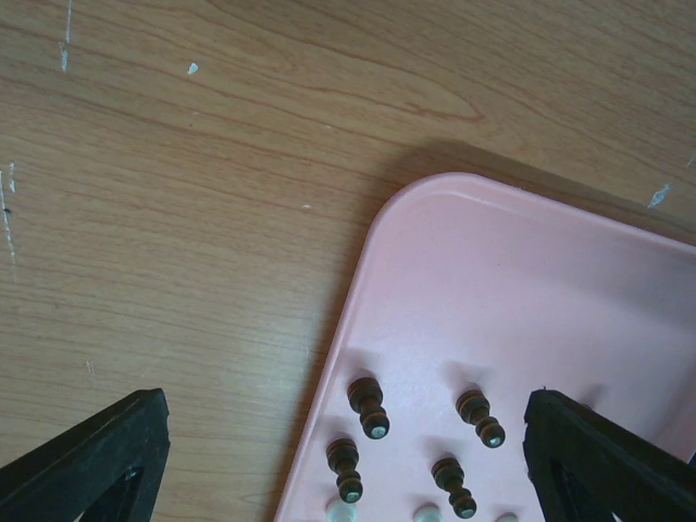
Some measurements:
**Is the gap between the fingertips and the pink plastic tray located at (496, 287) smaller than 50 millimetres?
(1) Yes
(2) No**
(2)

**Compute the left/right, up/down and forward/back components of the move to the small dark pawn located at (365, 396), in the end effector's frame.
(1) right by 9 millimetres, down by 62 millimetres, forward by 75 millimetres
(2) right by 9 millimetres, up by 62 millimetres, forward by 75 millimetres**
(1)

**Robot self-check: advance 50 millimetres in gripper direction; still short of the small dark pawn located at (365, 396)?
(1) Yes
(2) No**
(1)

